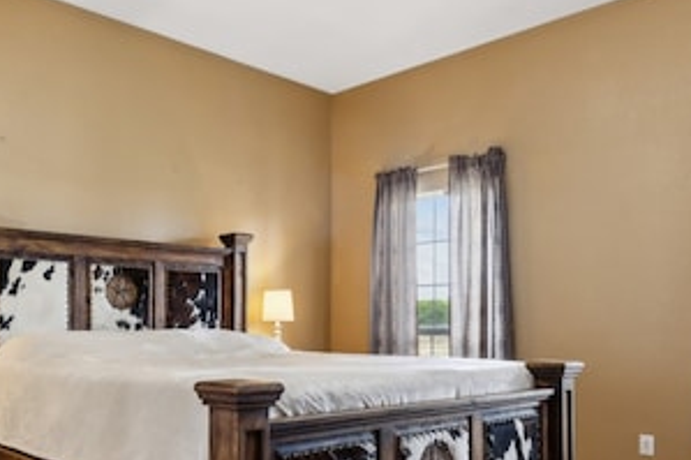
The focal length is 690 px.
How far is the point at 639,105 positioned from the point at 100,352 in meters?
3.27

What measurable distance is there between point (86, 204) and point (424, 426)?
2.53m

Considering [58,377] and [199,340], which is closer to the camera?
[58,377]

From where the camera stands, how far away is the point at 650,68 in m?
4.43

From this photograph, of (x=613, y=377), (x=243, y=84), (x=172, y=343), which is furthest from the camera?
(x=243, y=84)

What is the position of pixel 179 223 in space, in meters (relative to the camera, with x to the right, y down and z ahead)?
(-1.10, -0.05, 4.50)

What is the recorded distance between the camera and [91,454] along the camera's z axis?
218cm

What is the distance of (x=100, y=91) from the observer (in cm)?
414

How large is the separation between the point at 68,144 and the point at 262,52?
1.64 m

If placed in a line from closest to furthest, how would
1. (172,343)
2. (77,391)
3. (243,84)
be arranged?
(77,391) → (172,343) → (243,84)

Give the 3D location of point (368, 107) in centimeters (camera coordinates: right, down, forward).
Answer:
(13, -91, 566)

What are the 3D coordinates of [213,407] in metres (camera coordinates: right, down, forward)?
(-0.34, 0.47, 1.74)

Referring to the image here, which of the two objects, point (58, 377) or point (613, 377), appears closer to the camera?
point (58, 377)

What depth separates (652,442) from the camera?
413 centimetres

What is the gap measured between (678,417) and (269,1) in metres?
3.23

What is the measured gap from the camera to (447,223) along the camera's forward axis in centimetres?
513

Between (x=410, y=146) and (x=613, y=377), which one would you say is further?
(x=410, y=146)

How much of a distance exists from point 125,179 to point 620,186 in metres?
2.88

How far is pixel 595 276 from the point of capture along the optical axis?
444cm

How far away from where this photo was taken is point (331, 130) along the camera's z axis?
5889 millimetres

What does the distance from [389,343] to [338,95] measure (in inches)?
81.5

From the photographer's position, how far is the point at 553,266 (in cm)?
459

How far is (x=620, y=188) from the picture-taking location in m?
4.43
